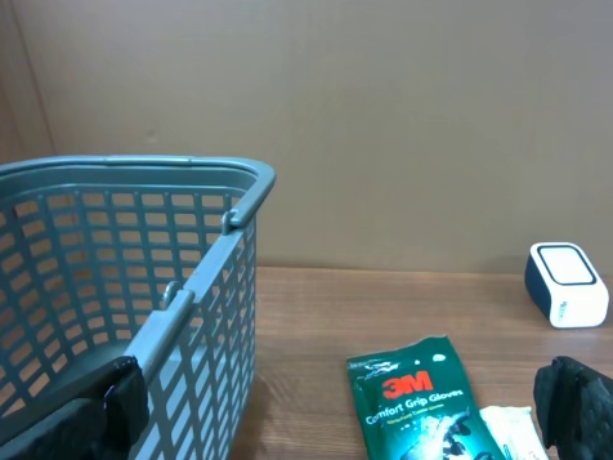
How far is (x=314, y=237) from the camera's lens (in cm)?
77.2

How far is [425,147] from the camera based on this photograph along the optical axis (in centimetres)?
66.8

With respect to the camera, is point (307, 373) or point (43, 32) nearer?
point (307, 373)

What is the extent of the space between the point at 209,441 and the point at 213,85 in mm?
532

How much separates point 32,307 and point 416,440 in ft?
1.452

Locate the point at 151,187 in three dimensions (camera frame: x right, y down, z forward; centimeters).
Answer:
(-17.2, -4.8, 48.6)

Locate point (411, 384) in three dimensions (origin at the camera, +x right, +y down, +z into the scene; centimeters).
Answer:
(12.2, 18.0, 47.5)

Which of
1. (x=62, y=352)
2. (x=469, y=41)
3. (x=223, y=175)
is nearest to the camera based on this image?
(x=223, y=175)

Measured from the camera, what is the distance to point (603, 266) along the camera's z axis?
702 millimetres

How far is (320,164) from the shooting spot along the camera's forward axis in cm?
71.1

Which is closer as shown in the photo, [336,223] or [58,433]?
[58,433]

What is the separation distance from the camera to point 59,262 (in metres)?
0.525

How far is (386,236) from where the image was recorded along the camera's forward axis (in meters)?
0.747

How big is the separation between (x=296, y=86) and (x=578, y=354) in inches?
22.54

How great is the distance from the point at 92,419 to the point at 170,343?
0.128 meters

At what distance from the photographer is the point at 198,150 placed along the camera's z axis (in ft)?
2.416

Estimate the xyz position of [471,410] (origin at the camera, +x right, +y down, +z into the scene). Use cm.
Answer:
(17.5, 19.1, 42.5)

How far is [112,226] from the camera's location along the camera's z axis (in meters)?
0.517

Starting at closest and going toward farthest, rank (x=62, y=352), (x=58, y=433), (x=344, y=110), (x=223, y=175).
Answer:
(x=58, y=433) < (x=223, y=175) < (x=62, y=352) < (x=344, y=110)

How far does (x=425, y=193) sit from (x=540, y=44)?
0.280 meters

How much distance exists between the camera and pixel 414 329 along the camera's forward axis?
24.23 inches

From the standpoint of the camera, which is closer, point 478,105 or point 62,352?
point 62,352

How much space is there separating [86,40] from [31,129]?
197 mm
